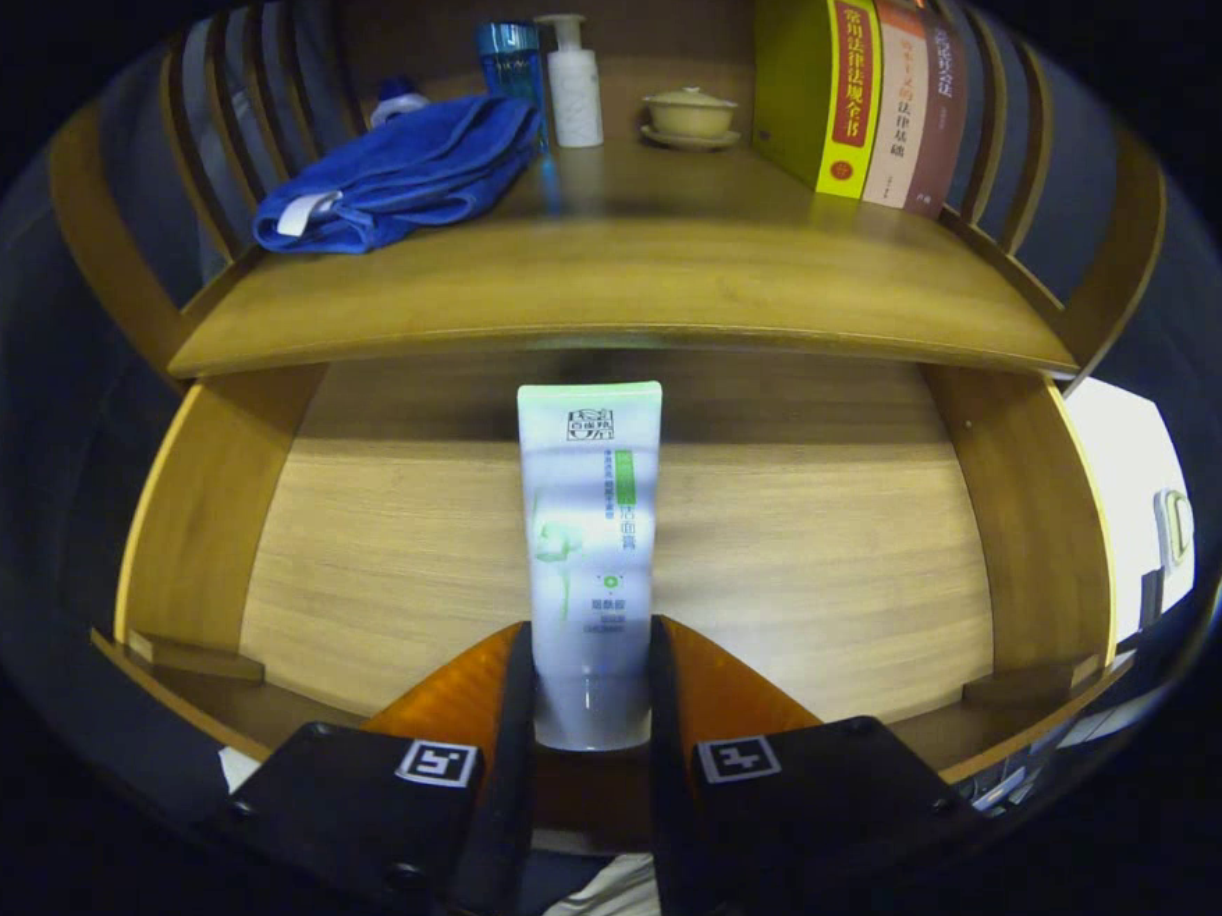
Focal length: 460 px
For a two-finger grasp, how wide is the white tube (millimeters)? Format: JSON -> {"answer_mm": 33}
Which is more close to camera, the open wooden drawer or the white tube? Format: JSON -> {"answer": "white tube"}
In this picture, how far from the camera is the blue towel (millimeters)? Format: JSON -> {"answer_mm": 198}
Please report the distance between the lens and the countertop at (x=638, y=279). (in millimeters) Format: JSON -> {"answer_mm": 185}
